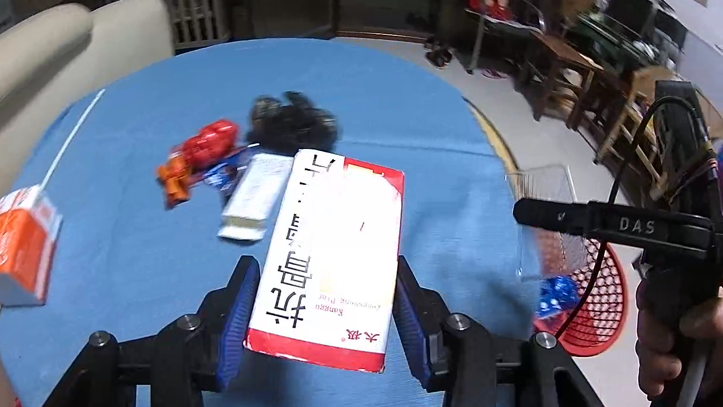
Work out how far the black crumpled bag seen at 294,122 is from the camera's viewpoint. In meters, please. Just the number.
0.368
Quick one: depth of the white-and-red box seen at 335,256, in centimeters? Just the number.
9.8
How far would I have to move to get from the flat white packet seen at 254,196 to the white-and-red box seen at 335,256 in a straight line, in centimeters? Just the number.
24.0
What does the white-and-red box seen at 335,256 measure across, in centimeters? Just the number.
4.2
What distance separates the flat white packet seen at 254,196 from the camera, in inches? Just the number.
12.8
